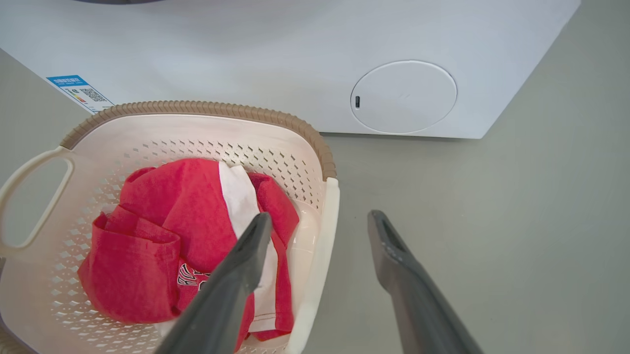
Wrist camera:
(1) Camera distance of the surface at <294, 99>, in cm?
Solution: Somewhere near 27.0 cm.
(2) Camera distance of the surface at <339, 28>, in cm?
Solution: Somewhere near 18.4 cm.
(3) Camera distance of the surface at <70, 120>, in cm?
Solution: Somewhere near 47.7 cm.
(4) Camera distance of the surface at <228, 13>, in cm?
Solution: Somewhere near 18.7 cm.
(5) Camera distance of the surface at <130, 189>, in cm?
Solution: Somewhere near 25.4 cm.
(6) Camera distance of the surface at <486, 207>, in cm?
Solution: Somewhere near 27.9 cm.
